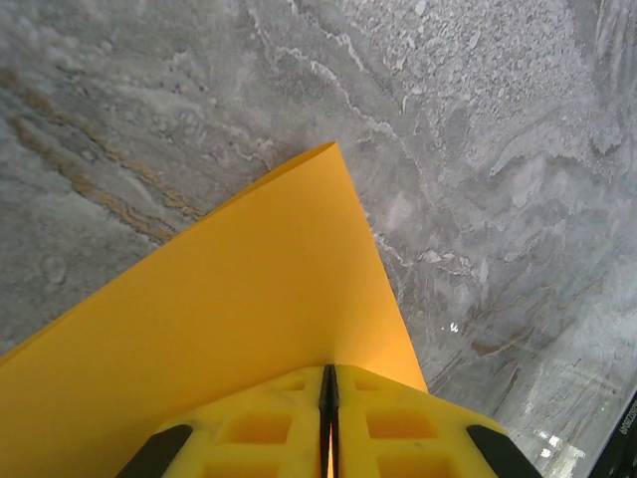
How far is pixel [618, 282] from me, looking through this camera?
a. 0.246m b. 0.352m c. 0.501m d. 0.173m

a.

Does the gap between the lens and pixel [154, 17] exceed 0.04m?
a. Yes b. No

a.

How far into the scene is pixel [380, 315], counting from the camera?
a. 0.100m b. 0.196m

a.

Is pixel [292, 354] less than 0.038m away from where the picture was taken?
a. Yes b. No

b.

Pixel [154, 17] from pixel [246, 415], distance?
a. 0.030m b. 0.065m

b.

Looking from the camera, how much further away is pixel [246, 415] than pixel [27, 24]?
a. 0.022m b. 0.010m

a.

